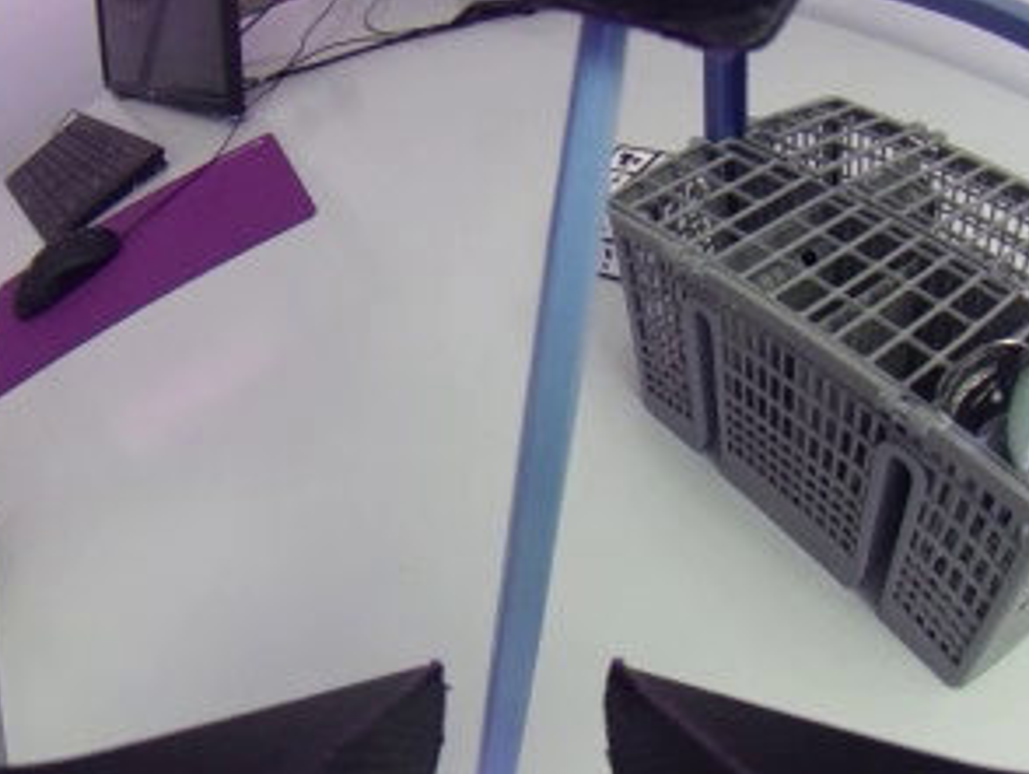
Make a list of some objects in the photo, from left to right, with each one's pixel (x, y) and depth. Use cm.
1. black computer mouse: [71, 260], 63.2 cm
2. black keyboard: [89, 166], 82.7 cm

